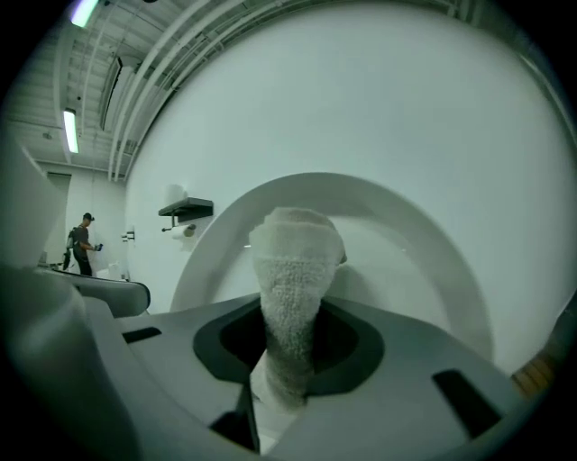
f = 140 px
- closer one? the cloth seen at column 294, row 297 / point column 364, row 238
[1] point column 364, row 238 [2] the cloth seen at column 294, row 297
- 2
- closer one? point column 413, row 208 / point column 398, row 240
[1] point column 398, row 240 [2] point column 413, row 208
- 2
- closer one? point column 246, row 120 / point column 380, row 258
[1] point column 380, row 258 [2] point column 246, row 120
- 1
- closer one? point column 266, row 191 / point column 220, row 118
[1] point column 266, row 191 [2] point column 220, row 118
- 1
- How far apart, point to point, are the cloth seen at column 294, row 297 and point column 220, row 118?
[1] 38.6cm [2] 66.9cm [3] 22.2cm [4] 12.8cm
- 2
